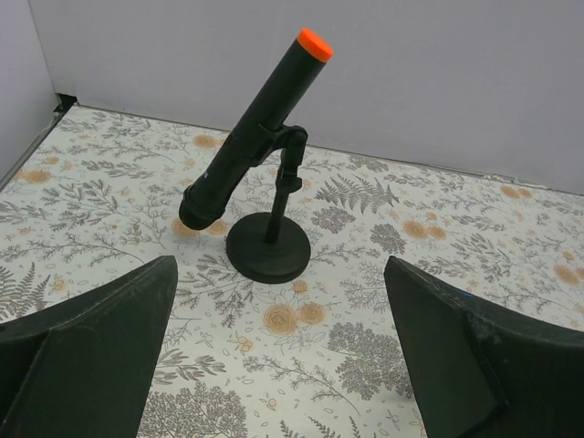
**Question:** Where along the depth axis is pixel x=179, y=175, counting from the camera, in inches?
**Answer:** 21.9 in.

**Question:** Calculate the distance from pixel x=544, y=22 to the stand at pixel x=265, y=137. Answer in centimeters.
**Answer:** 53.4 cm.

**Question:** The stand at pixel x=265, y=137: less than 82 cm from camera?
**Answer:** Yes.

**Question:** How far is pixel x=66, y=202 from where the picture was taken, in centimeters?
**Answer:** 47.6 cm.

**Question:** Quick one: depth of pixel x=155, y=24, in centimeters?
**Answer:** 55.8 cm.

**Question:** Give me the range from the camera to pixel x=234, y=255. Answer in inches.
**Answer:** 18.1 in.

